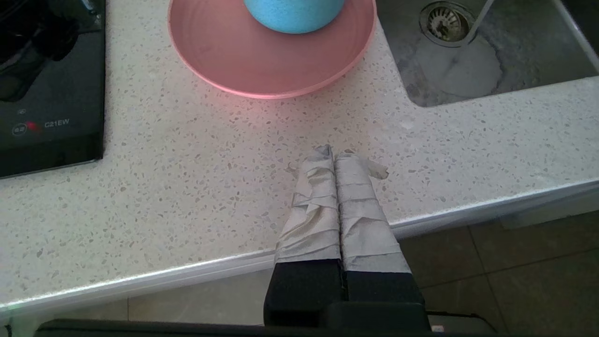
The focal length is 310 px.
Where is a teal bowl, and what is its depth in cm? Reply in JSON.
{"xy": [292, 17], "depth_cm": 27.7}
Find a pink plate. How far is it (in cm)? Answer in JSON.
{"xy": [259, 62], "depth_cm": 29.0}
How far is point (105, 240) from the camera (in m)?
0.246
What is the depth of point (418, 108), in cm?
28.3
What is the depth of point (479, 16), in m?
0.323
